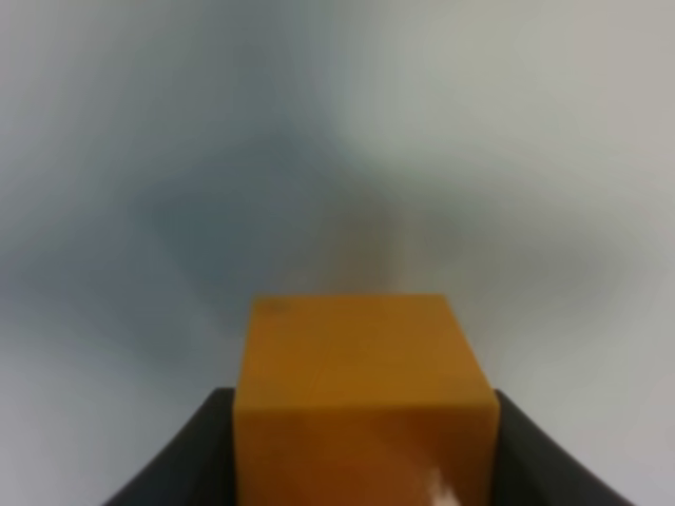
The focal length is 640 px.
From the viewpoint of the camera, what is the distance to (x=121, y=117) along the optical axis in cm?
15.2

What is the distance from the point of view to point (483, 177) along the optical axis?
0.537 ft

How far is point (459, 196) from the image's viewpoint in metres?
0.165

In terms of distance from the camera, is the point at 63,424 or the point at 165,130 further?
the point at 63,424

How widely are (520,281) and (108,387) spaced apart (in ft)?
0.384

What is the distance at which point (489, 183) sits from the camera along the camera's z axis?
16.4 centimetres

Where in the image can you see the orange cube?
(364, 389)

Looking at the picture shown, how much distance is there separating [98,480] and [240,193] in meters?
0.097

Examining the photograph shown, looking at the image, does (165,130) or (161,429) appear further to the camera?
(161,429)

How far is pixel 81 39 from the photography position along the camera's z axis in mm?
145

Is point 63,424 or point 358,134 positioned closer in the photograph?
point 358,134

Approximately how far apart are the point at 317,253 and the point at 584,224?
71 mm

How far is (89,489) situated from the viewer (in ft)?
0.623

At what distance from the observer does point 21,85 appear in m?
0.148

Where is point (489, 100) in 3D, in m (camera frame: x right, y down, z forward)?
(0.036, -0.038, 0.157)

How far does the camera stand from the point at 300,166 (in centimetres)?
15.9

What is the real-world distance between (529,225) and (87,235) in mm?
114

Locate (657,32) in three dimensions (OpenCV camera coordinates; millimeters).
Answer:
(75, -53, 153)
